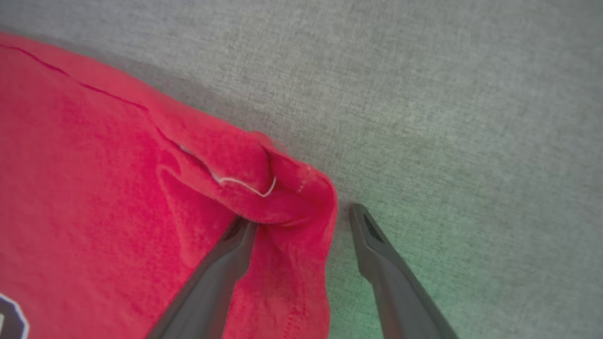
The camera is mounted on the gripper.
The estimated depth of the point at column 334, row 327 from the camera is 10 cm.
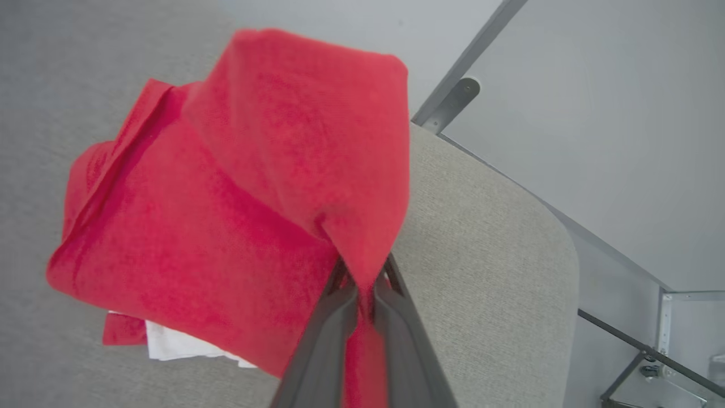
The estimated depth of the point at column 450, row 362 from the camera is 24 cm.
